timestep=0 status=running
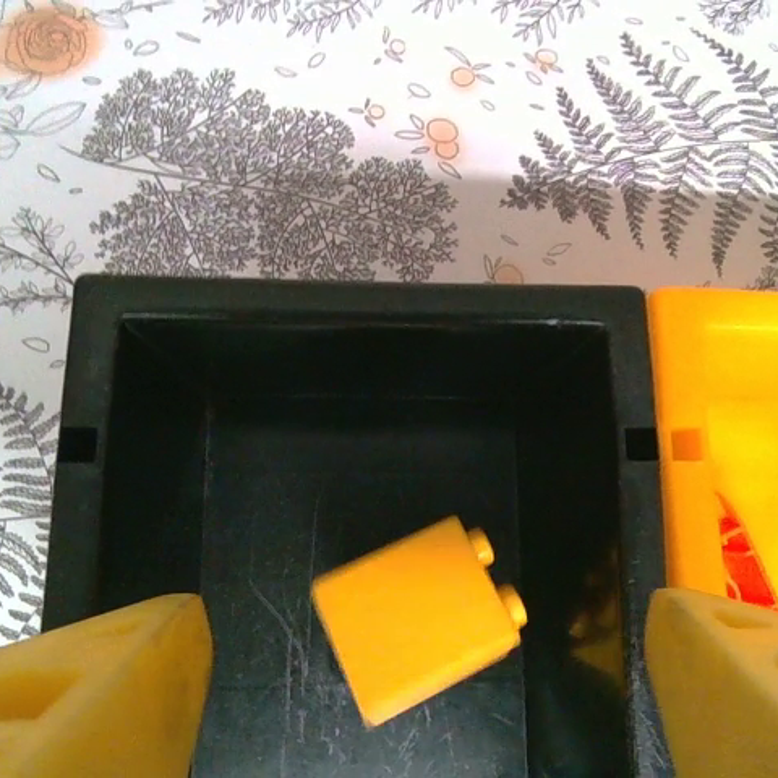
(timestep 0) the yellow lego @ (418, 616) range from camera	6.3 in
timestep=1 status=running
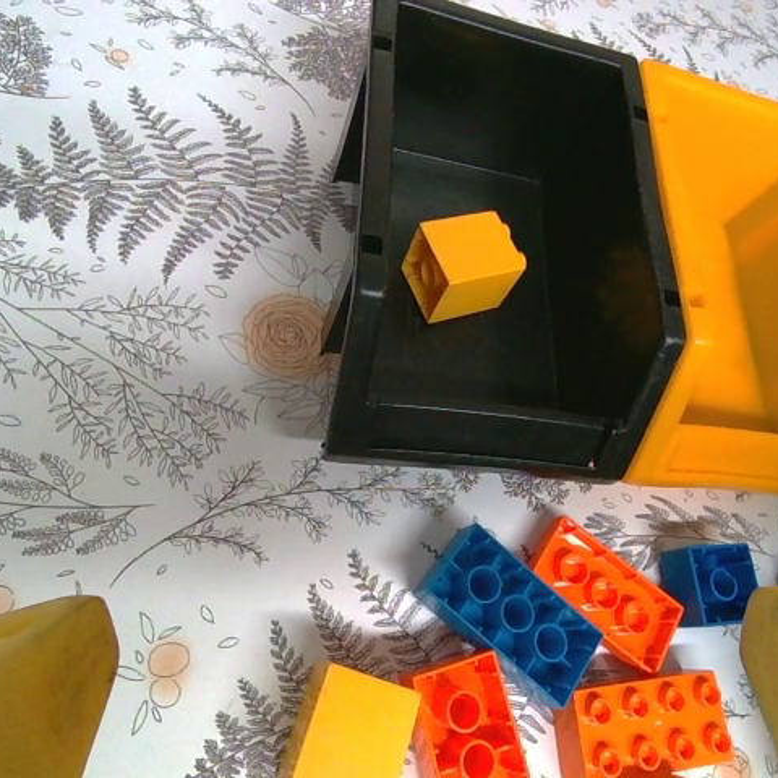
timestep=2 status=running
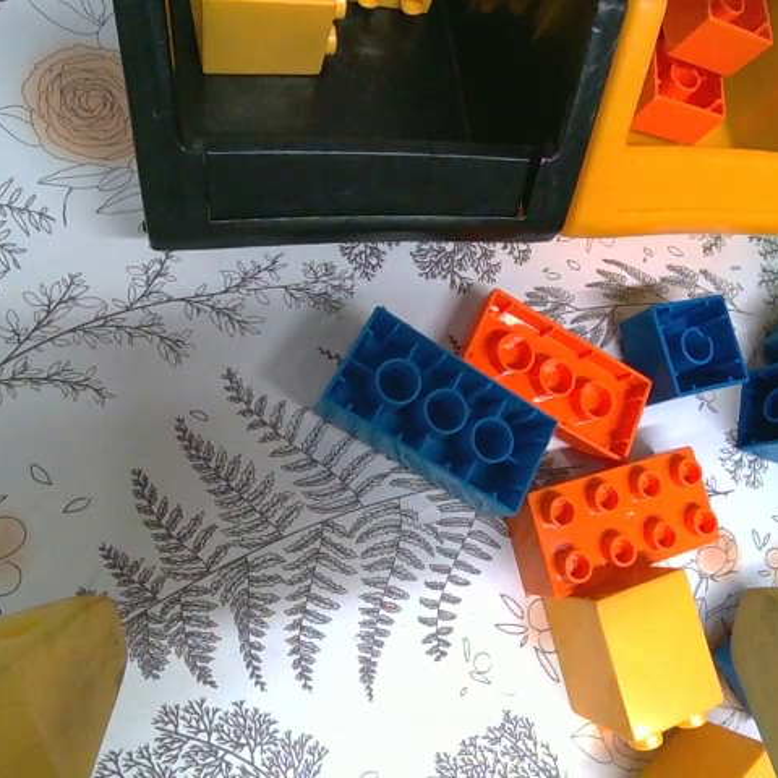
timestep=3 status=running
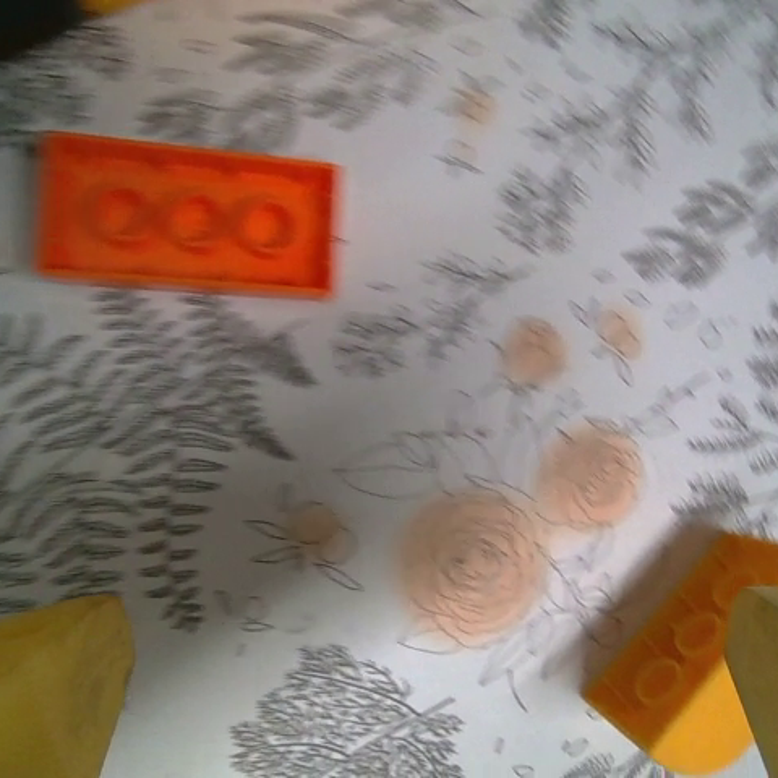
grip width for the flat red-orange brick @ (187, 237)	1.3 in
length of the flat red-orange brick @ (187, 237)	2.5 in
